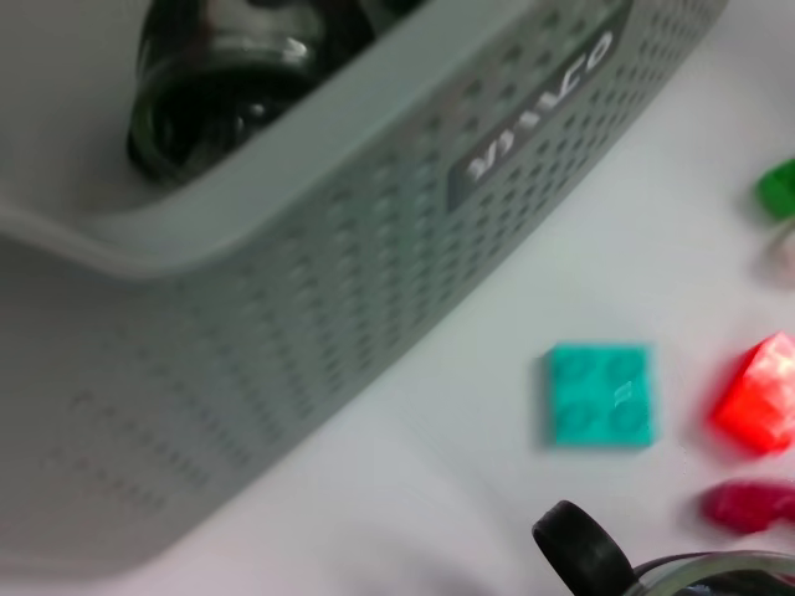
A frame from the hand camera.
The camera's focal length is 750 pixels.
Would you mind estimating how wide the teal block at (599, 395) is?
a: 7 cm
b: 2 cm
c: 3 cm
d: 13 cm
c: 3 cm
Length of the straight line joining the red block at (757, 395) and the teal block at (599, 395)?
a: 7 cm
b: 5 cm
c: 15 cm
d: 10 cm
b: 5 cm
